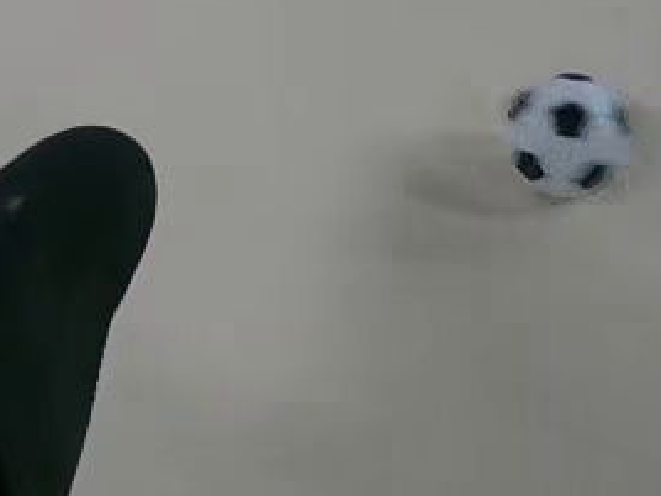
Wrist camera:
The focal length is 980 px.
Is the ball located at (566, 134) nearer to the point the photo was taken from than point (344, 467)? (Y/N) N
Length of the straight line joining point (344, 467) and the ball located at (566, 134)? 76 mm
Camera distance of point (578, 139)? 169 mm
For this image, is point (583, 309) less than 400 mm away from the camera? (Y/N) Y
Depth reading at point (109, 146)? 98 mm
